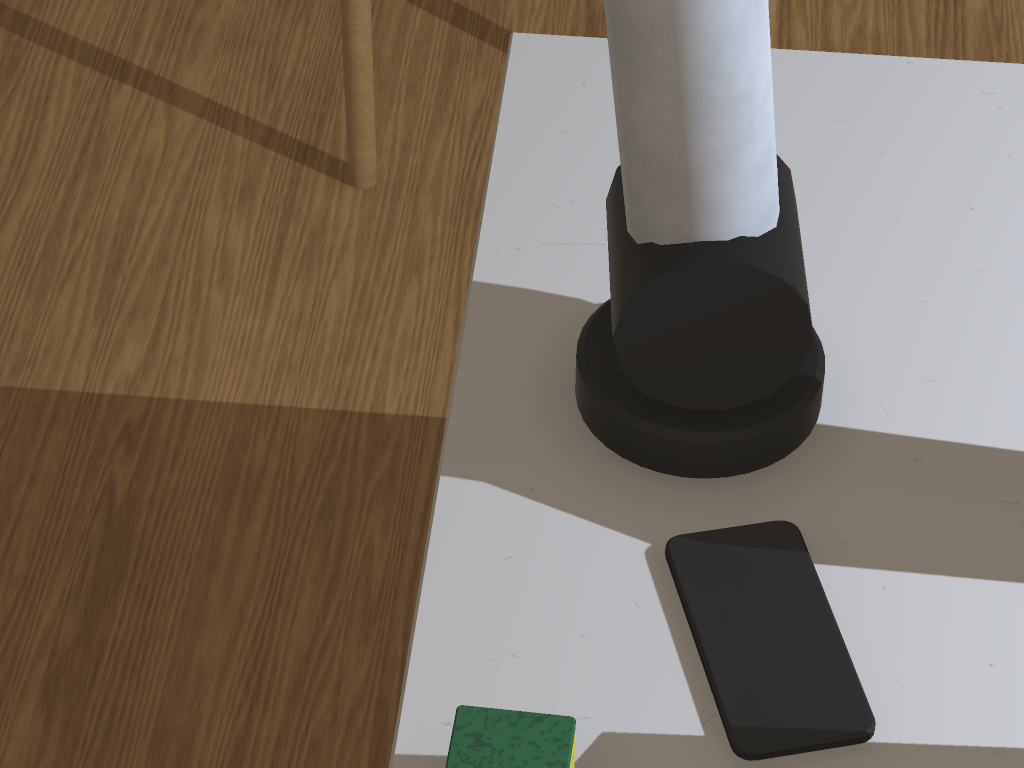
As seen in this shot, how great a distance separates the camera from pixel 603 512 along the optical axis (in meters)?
1.464

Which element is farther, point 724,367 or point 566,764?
point 724,367

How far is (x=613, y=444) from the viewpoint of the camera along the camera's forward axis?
148.9 cm

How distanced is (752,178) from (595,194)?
286 mm

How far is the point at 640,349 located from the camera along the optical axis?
1430 mm

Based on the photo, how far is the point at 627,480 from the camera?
148.2cm

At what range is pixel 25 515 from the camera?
234.2 cm

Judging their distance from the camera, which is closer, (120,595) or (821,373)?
(821,373)

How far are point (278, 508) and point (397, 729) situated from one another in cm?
100.9

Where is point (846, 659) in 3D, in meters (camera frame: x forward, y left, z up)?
(1.378, -0.169, -0.139)

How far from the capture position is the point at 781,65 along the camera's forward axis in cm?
176.2

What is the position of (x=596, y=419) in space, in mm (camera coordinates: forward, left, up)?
(1492, -46, -19)

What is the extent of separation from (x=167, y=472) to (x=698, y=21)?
1.168 metres

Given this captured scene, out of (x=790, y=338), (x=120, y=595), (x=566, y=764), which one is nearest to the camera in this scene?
(x=566, y=764)

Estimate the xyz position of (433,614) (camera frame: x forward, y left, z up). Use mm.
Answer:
(1409, 40, -119)

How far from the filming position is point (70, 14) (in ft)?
9.466

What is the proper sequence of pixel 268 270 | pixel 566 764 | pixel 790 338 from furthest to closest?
pixel 268 270 > pixel 790 338 > pixel 566 764

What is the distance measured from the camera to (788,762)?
1.339m

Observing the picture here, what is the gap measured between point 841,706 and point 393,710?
34.45 inches

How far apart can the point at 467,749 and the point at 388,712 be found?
898 millimetres

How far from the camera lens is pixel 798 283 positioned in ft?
4.640

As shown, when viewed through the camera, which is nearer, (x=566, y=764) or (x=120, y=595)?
(x=566, y=764)

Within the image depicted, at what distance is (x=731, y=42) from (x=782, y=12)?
159.8cm
